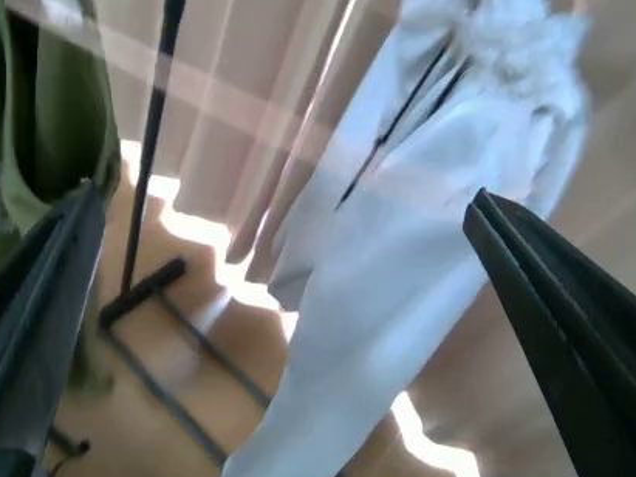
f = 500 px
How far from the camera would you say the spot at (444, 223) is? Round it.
33 cm from the camera.
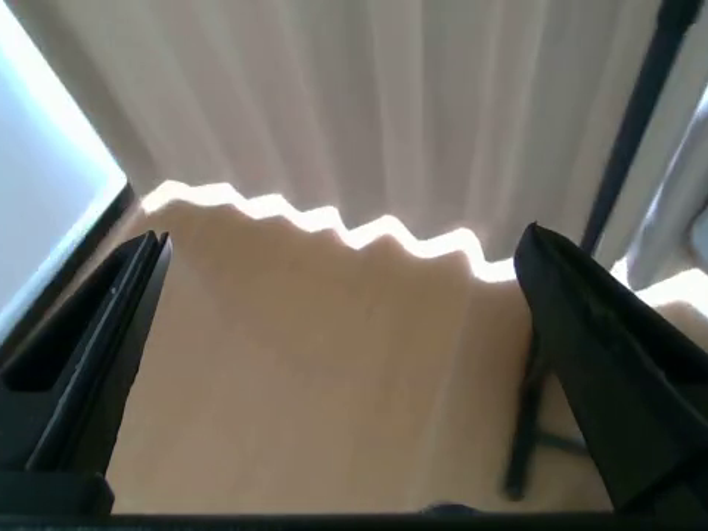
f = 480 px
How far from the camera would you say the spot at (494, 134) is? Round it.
95 cm from the camera.
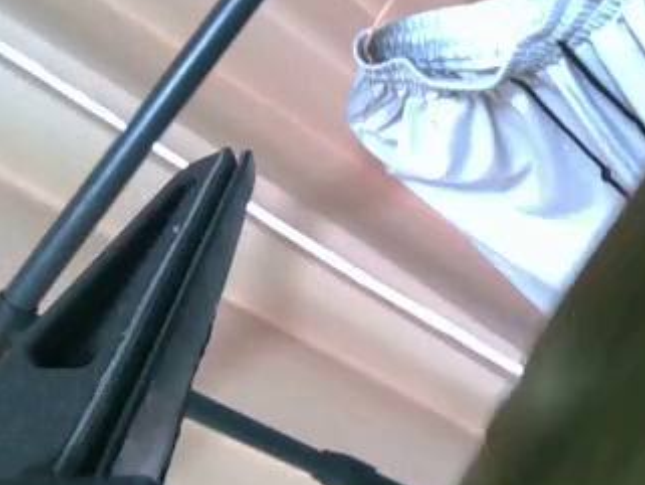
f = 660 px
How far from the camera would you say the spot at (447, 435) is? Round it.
104 cm from the camera.
